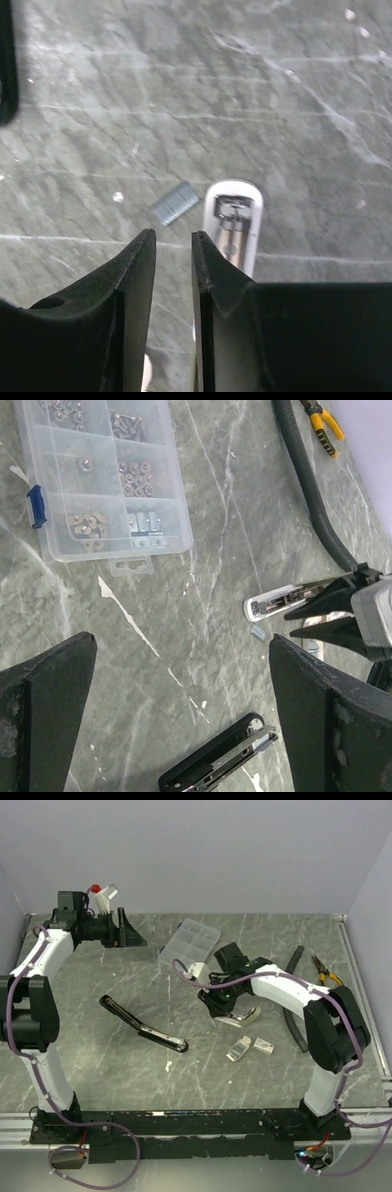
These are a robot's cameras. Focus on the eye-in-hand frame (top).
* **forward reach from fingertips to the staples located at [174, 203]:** 41 mm
